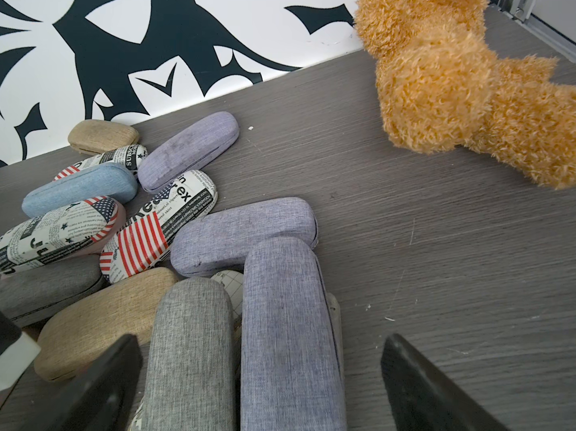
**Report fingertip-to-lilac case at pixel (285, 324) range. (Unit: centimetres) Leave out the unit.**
9.5

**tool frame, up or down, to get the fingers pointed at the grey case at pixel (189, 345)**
down

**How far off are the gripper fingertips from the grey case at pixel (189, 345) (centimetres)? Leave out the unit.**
11.6

